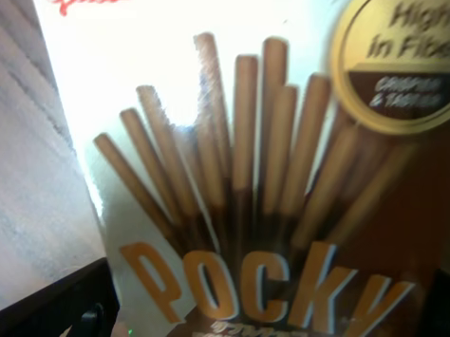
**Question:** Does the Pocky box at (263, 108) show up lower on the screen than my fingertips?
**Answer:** No.

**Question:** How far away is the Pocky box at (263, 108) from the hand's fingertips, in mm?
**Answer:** About 61 mm straight-line.

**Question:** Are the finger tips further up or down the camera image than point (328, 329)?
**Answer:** In the camera image, the finger tips appear further up.

